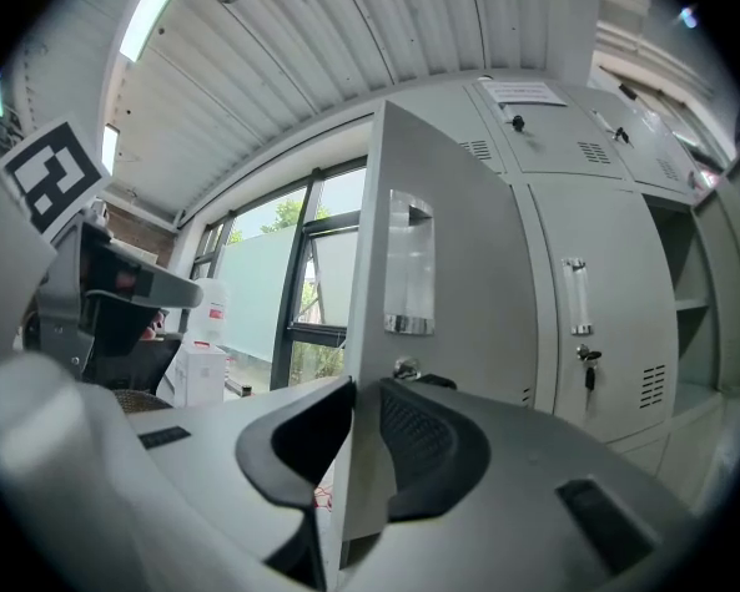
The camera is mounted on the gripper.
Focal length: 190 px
Q1. Would you say the door at 446,258 lies more than 5.3 centimetres from where the camera is?
A1. Yes

Q2. In terms of distance to the camera, which is greater: the spot at pixel 210,211 or the spot at pixel 247,155?
A2. The spot at pixel 210,211

Q3. is the spot at pixel 262,200 closer than 300 centimetres to the camera
A3. Yes

Q4. how far away is the spot at pixel 291,335 from the camera in this shot
A4. 129 centimetres

Q5. In this image, is the spot at pixel 219,210 over 110 centimetres away from the camera?
A5. Yes

Q6. depth from camera for the spot at pixel 215,201
A6. 204 centimetres

Q7. Range to the spot at pixel 491,249?
A7. 16 centimetres

